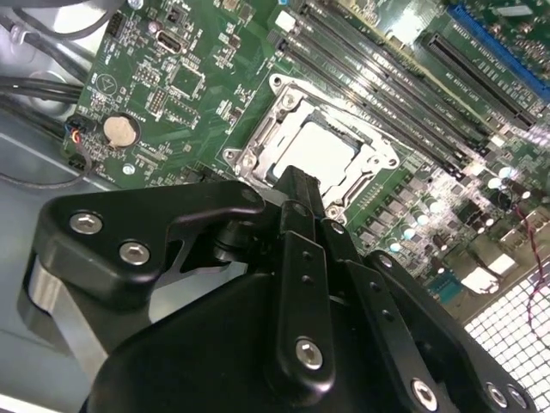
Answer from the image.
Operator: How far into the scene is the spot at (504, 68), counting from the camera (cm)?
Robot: 20.6 centimetres
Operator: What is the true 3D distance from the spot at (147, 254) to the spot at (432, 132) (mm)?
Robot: 205 millimetres
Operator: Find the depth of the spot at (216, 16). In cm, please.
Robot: 19.2 centimetres
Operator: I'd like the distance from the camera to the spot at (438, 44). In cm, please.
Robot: 19.2 centimetres
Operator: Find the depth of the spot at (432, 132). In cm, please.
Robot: 22.0 centimetres
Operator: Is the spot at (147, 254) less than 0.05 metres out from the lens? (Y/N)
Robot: N
